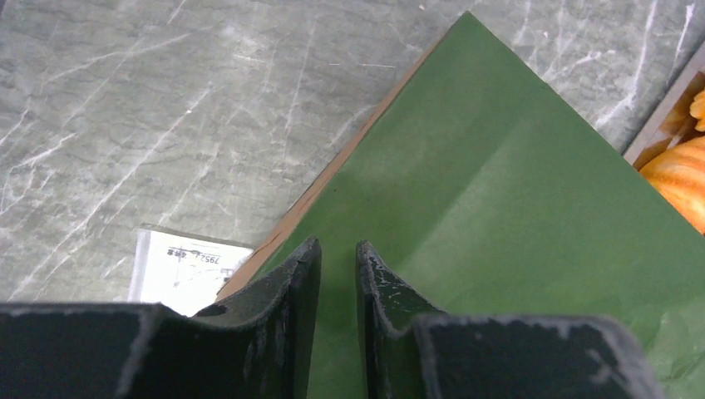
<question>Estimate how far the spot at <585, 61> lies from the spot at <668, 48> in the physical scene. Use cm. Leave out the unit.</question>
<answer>8.9</answer>
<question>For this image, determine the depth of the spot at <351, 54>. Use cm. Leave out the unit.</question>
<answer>27.1</answer>
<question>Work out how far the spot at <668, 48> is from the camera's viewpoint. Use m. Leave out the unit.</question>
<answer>0.326</answer>
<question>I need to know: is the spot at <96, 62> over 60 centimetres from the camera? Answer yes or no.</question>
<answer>no</answer>
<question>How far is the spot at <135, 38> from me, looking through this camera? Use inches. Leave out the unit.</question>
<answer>9.5</answer>
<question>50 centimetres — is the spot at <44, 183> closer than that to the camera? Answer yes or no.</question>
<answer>yes</answer>
